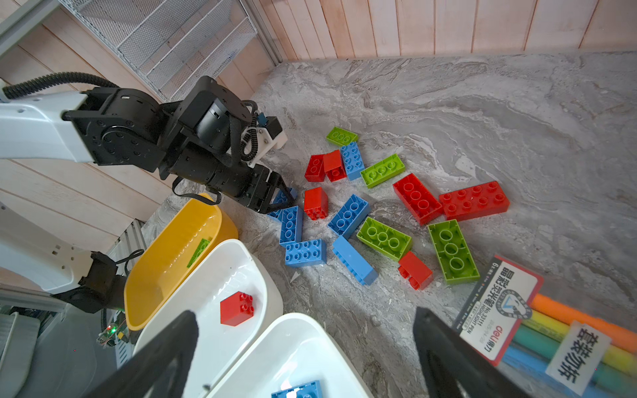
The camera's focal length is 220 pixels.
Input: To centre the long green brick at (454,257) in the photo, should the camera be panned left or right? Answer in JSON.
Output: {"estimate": "right"}
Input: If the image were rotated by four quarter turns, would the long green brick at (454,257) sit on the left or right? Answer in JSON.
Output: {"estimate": "right"}
